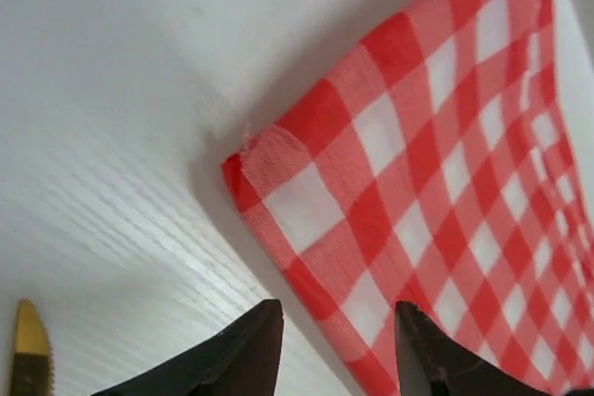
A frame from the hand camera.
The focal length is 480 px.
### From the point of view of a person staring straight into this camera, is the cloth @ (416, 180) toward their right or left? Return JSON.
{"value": "left"}

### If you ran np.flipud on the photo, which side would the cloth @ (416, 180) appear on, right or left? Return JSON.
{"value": "right"}

